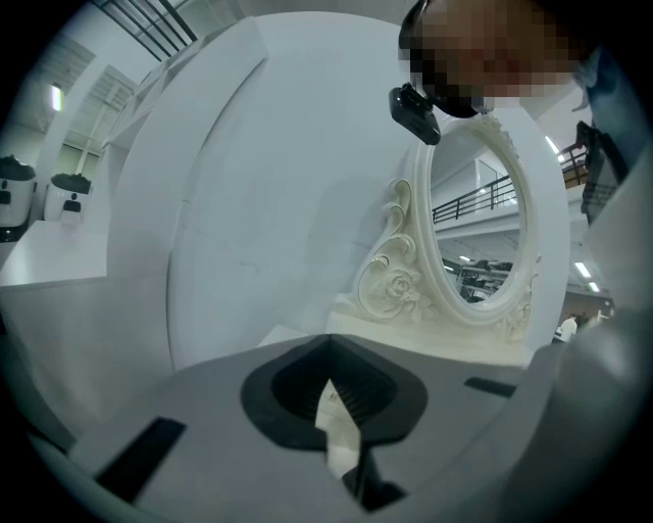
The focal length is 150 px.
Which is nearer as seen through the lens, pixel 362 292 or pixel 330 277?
pixel 362 292

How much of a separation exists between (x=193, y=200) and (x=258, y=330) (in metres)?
0.490

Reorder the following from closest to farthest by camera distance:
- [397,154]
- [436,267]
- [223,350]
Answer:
[436,267]
[397,154]
[223,350]

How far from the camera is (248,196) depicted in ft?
1.290

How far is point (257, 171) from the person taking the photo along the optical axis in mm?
390

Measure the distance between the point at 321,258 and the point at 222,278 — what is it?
30.4 cm

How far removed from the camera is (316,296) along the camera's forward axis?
376mm

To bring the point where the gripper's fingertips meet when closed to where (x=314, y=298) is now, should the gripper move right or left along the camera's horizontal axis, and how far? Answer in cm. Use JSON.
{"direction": "left", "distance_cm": 4.0}

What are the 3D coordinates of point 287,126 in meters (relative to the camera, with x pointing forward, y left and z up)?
(0.377, 0.124, 0.411)

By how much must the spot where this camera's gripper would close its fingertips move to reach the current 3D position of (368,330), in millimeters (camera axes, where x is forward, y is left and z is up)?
(167, -72, -84)

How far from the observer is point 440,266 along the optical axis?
0.287 m

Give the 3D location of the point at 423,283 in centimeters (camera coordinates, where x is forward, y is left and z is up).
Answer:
(30.3, -21.1, -5.3)

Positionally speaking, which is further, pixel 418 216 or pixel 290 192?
pixel 290 192

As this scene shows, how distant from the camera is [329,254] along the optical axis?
14.68 inches

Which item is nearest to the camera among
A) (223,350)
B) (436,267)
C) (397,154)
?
(436,267)

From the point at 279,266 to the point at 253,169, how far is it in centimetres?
30.0

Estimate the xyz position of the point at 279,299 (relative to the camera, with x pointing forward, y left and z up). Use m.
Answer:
(0.386, 0.127, -0.106)

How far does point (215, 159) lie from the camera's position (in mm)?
407

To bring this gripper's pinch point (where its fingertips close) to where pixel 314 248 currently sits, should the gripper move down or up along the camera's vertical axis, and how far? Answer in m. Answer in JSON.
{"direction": "up", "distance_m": 0.080}

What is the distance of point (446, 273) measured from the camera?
11.32 inches

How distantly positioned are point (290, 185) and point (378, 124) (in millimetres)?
316

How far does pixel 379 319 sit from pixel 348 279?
116 mm

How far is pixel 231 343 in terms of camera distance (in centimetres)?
40.6

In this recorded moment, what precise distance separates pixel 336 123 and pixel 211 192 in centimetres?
44.3

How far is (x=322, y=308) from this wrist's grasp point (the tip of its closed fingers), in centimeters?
27.5

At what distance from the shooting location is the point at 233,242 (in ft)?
1.311
